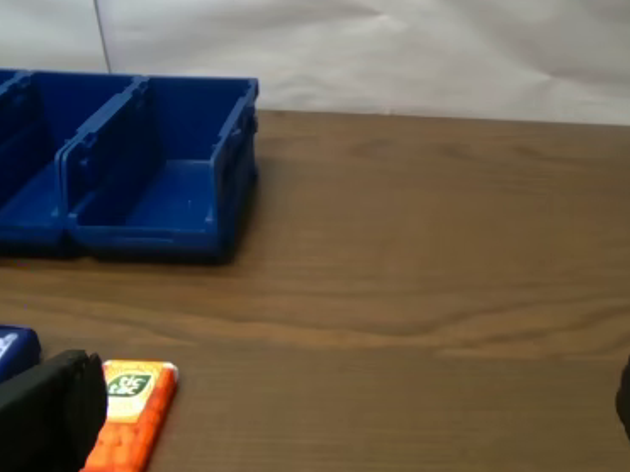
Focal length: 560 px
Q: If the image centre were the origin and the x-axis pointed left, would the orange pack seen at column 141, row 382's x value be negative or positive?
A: Positive
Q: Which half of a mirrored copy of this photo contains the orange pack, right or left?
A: Right
